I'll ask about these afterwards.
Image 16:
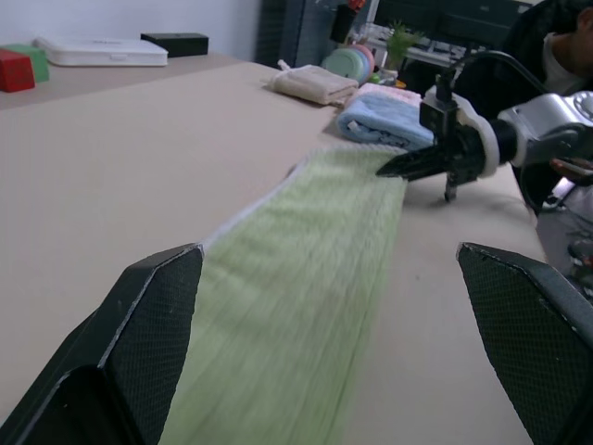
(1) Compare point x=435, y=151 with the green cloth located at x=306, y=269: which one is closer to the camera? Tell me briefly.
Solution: Pretty sure it's the green cloth located at x=306, y=269.
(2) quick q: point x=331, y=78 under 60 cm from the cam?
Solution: no
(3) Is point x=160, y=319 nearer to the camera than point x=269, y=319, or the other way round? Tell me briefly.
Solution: Should be point x=160, y=319.
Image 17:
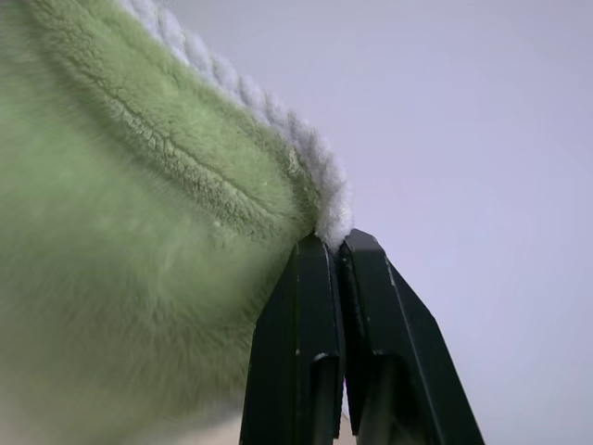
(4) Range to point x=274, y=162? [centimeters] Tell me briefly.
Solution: It's about 10 cm away.
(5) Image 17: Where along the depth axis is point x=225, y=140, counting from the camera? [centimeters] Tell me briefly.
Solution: Looks like 10 cm.
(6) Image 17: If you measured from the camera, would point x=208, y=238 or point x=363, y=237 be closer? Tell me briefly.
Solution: Point x=363, y=237 sits closer.
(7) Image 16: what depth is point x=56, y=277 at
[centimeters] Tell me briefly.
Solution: The camera is 21 cm from point x=56, y=277.
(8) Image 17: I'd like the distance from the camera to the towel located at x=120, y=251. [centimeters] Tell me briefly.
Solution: Depth: 10 cm.
